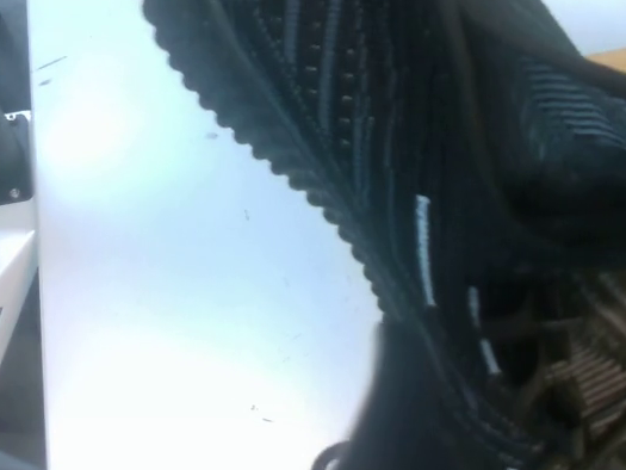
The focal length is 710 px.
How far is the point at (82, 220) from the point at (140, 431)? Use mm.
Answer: 163 millimeters.
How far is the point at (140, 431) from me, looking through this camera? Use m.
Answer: 0.436 meters.
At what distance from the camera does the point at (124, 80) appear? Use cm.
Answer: 57.9 centimeters.
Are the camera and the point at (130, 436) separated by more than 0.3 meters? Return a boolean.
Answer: True
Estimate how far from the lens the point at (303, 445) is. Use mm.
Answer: 429 millimeters.
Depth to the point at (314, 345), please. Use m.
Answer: 0.459 meters.
